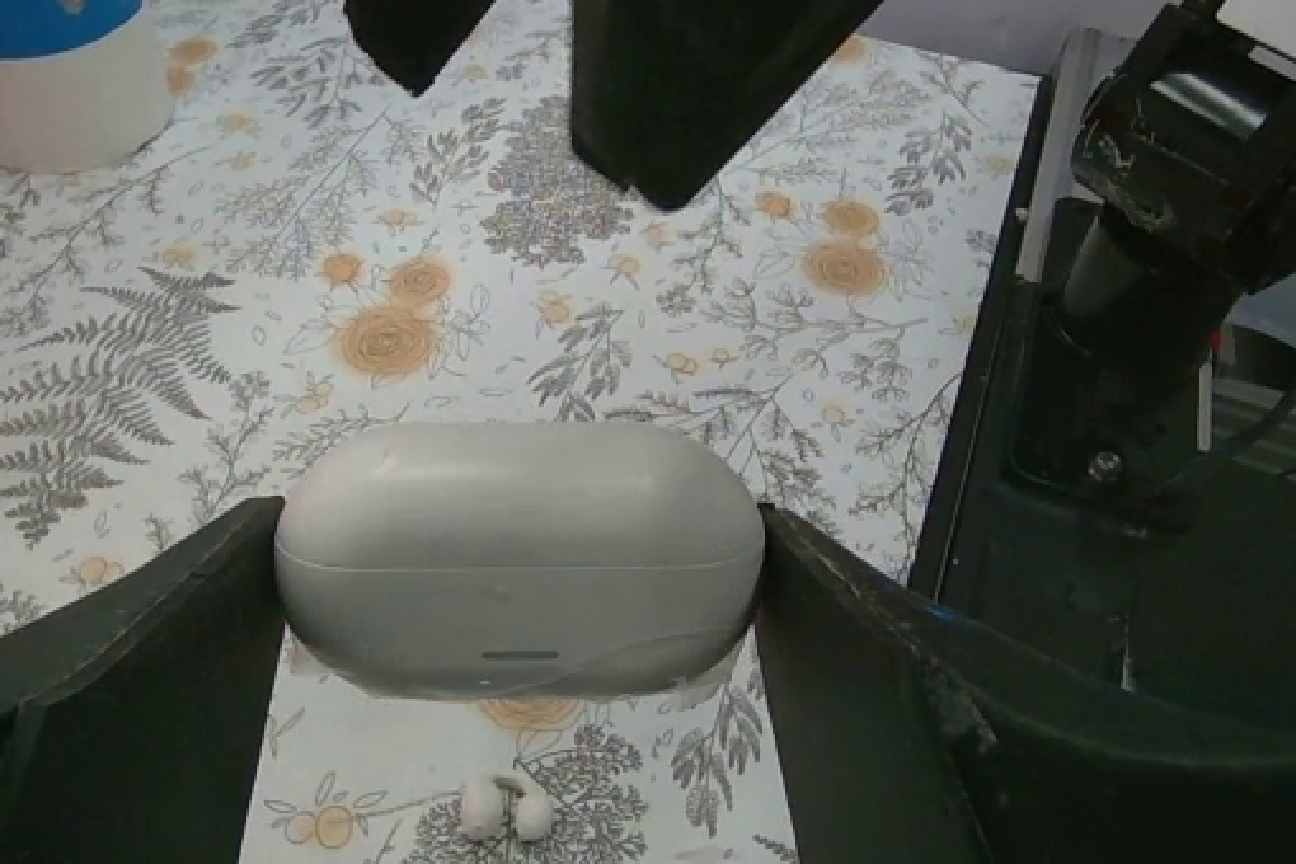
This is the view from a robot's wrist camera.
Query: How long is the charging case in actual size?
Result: 6.3 cm.
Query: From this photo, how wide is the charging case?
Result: 3.6 cm.
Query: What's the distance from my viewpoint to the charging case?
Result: 12.6 cm.
